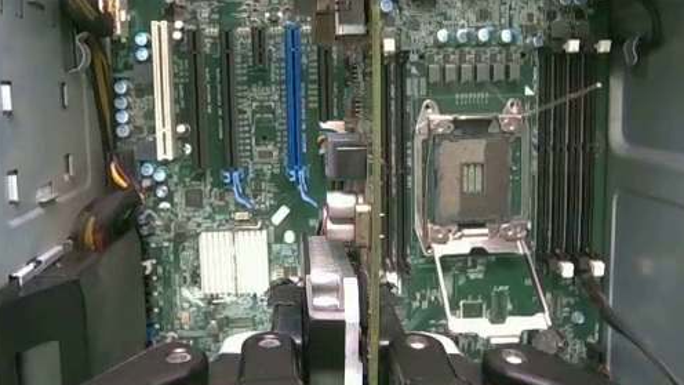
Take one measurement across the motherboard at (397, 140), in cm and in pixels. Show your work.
True size: about 31.9 cm
Opposite edges: (119, 140), (603, 140)
Apparent size = 603 - 119 = 484 px
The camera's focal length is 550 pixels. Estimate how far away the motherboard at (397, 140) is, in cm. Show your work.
Depth = focal length * true size / apparent size = 550 * 31.9 / 484 = 36.2 cm
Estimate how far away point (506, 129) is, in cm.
35.3
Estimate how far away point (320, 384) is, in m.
0.118
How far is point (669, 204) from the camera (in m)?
0.306
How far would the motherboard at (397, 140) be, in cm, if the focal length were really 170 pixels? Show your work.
Depth = focal length * true size / apparent size = 170 * 31.9 / 484 = 11.2 cm
